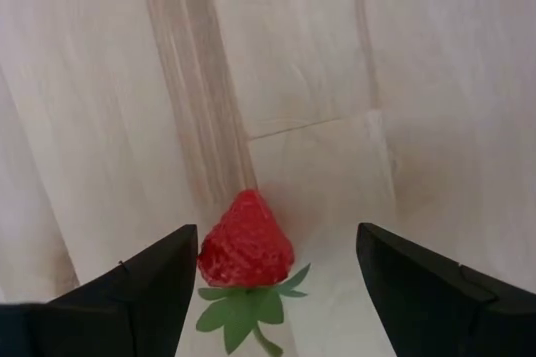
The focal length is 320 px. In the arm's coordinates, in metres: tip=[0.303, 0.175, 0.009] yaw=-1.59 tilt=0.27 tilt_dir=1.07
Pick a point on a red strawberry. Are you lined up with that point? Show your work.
Red strawberry: at (247, 258)
Going straight down, the gripper lands at: (276, 236)
Gap right in the image ~ -0.007 m
Gap up in the image ~ -0.003 m
Image right, in the arm's axes = (cos(yaw), sin(yaw)) = (cos(-1.59), sin(-1.59)) = (-0.019, -1.000)
Image up, in the arm's axes = (-sin(yaw), cos(yaw)) = (1.000, -0.019)
Move = gap right * image right + gap up * image up = -0.007 * (-0.019, -1.000) + (-0.003) * (1.000, -0.019) = (-0.003, 0.007) m
Goal = tip + move = (0.303, 0.175) + (-0.003, 0.007) = (0.300, 0.182) m
Distance to move = sqrt((-0.003)**2 + 0.007**2) = 0.008 m
Lined up (within 0.02 m)? 0.008 < 0.02, so yes
